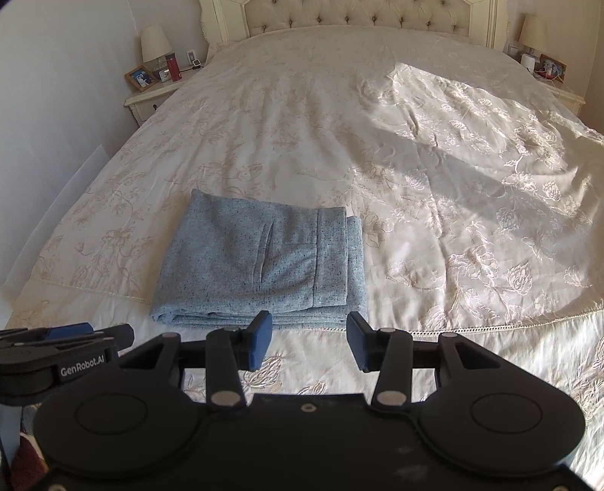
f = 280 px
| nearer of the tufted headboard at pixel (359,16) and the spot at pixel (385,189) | The spot at pixel (385,189). |
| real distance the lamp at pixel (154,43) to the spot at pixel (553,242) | 221.6 cm. |
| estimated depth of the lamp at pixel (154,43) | 134.4 cm. |
